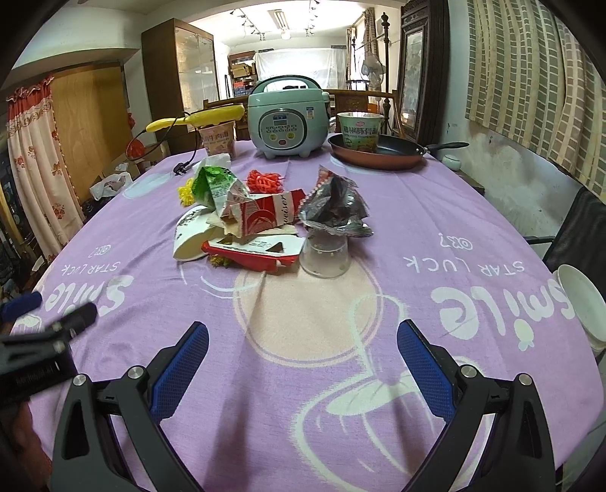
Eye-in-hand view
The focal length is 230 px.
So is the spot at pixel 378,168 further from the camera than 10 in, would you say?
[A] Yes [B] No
[A]
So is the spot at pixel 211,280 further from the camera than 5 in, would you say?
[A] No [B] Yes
[B]
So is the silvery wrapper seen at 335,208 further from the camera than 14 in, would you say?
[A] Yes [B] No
[B]
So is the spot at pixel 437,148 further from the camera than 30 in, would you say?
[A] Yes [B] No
[B]
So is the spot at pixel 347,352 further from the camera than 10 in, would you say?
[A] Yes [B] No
[B]
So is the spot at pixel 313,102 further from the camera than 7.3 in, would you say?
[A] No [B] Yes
[B]
